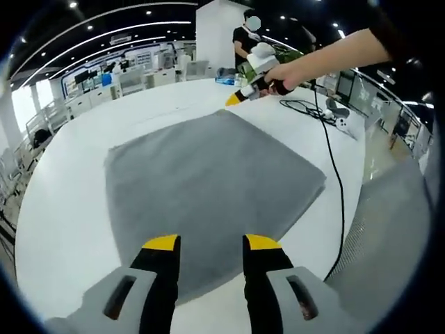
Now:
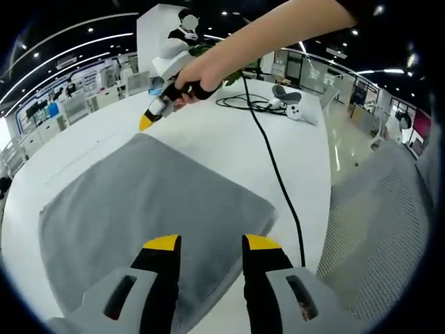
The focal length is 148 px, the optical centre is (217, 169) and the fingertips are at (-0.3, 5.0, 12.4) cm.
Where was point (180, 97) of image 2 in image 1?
[266, 88]
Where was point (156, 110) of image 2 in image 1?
[247, 93]
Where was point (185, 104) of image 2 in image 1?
[268, 94]
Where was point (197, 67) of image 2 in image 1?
[284, 70]
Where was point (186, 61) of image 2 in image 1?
[275, 64]
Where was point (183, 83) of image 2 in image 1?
[270, 79]
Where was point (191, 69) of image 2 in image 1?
[278, 70]
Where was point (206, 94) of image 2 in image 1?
[286, 91]
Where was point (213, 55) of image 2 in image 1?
[297, 65]
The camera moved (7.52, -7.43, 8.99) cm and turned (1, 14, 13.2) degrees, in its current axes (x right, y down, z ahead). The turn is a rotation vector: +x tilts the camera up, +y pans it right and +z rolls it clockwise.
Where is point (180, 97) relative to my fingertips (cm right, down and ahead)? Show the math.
In image 1: (266, 88)
Lens distortion: too large to triangulate
Depth ≈ 24.5 cm
Right of the camera ≈ -6.9 cm
Down from the camera ≈ -13.2 cm
Offset = (right, down, depth) - fingertips = (-6.9, -13.2, 24.5) - (-0.3, 5.0, 12.4) = (-6.6, -18.2, 12.1) cm
Between the fingers? no
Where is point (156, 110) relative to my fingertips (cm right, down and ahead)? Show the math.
In image 1: (247, 93)
Lens distortion: too large to triangulate
Depth ≈ 25.2 cm
Right of the camera ≈ -11.8 cm
Down from the camera ≈ -11.2 cm
Offset = (right, down, depth) - fingertips = (-11.8, -11.2, 25.2) - (-0.3, 5.0, 12.4) = (-11.5, -16.2, 12.8) cm
Between the fingers? no
